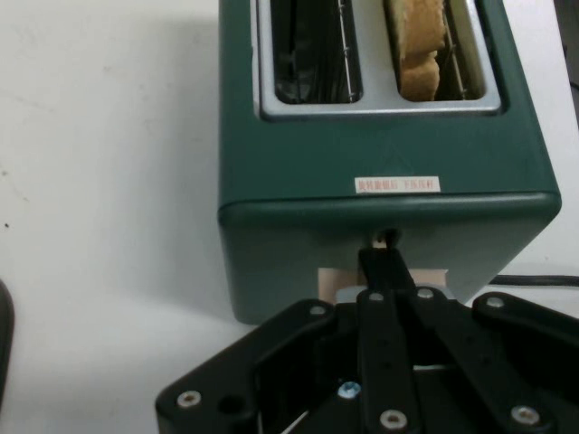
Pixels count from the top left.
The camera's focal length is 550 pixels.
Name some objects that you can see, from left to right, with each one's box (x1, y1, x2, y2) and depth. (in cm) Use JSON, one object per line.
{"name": "black plastic object", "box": [0, 281, 14, 408], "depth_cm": 32.0}
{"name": "black plastic object", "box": [157, 249, 579, 434], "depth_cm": 11.5}
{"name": "green toaster", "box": [218, 0, 561, 324], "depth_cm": 19.8}
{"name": "bread slice", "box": [385, 0, 445, 60], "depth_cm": 20.0}
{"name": "bread slice", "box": [400, 52, 440, 102], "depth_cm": 21.5}
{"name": "black cable", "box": [489, 275, 579, 287], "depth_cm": 34.5}

